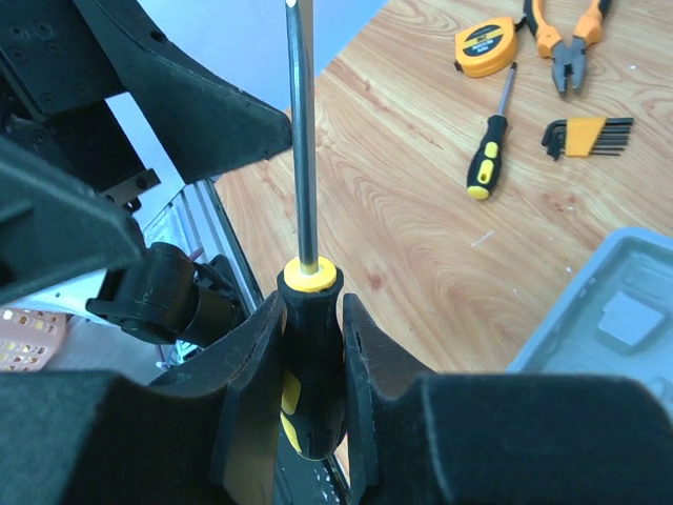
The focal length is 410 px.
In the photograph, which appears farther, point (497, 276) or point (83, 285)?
point (83, 285)

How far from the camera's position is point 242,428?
71mm

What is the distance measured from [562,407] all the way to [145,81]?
7.63 inches

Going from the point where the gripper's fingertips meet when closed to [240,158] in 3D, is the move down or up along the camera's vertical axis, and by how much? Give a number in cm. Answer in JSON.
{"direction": "up", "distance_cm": 6.0}

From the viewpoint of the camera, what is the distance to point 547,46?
1.209 ft

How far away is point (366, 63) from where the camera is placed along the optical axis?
54.5cm

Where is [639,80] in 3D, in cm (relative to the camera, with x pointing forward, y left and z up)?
(32.5, -24.6, 13.6)

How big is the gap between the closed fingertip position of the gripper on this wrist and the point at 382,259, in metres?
0.25

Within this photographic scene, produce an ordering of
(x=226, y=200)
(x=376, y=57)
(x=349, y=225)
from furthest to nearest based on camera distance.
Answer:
(x=226, y=200) > (x=376, y=57) > (x=349, y=225)

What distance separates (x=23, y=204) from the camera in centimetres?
11.0

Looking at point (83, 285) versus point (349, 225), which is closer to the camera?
point (83, 285)

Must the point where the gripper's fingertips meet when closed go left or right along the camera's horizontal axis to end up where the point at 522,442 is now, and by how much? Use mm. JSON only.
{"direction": "right", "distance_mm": 20}

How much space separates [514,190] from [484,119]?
0.09 meters

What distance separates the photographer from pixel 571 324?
0.27 metres

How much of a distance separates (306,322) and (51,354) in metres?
0.75

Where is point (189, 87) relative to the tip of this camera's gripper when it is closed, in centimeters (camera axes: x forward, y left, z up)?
(1.9, 5.3, 8.7)

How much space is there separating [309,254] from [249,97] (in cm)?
8.8

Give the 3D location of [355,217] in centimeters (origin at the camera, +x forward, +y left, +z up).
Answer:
(43.9, -2.4, 3.5)

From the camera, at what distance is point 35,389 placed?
0.107 feet

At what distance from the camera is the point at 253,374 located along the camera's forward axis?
80 mm

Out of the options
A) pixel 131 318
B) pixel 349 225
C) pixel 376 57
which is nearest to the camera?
pixel 131 318

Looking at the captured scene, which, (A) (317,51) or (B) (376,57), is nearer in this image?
(B) (376,57)

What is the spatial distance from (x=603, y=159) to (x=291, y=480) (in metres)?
0.37

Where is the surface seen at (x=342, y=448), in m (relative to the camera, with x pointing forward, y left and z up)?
(0.339, -0.007, -0.165)

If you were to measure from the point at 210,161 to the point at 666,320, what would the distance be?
277 millimetres

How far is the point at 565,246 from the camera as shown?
0.30 m

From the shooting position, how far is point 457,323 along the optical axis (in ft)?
1.07
